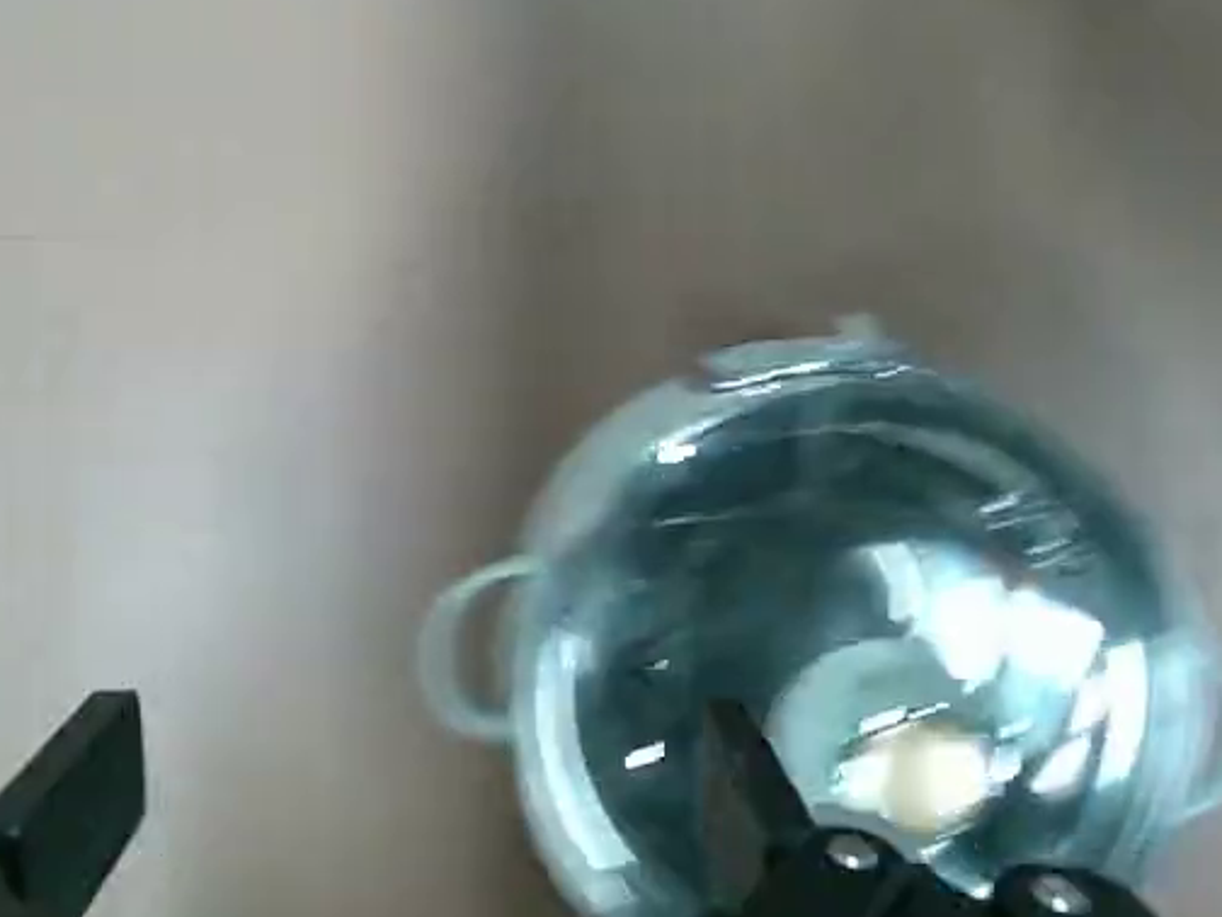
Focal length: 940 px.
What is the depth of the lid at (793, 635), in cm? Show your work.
True span ≈ 24.2 cm
Edge pixels: (516, 684), (1156, 573)
Span in the image = √((1156 − 516)² + (684 − 573)²) = 650 px
Distance from the camera = focal length × true span ÷ span in the image = 940 × 24.2 ÷ 650 = 35.0 cm
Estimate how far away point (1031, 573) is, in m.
0.350
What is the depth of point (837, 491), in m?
0.357
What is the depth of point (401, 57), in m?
0.468
